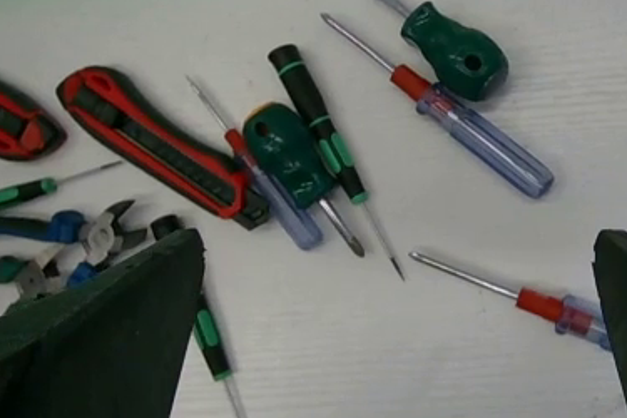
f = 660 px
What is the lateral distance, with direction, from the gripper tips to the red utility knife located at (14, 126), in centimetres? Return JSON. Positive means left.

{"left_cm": 23.2}

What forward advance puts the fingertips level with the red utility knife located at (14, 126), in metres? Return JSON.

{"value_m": 0.193}

